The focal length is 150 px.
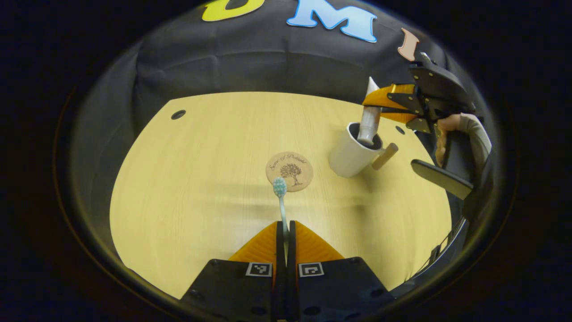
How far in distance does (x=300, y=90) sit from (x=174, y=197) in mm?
767

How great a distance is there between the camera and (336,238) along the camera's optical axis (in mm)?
229

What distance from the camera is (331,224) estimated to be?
0.248m

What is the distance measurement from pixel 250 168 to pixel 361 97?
785 mm

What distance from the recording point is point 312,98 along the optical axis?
0.545 m

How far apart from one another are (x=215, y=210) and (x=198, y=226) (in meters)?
0.055

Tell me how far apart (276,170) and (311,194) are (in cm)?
9.7

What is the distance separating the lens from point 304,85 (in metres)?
0.650

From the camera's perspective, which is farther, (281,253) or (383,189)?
(383,189)

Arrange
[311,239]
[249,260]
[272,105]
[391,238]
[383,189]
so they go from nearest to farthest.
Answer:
[249,260] < [311,239] < [391,238] < [383,189] < [272,105]

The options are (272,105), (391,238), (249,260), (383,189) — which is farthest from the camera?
(272,105)

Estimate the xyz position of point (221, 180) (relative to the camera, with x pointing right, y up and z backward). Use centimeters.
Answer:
(-13.7, -4.5, -27.8)

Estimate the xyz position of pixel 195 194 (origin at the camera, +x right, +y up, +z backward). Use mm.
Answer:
(-194, -78, -250)

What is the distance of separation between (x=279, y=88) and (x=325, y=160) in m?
0.570

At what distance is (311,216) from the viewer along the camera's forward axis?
25.5 cm

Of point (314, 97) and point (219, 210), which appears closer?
point (219, 210)

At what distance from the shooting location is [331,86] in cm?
63.8

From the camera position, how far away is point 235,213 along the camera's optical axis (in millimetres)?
240

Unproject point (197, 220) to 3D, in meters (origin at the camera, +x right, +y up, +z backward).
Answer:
(-0.176, -0.131, -0.219)

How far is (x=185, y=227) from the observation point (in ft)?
0.670

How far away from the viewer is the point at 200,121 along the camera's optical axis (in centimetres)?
39.0

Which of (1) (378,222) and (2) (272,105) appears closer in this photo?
(1) (378,222)

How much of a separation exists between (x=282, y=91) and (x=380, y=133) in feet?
1.808
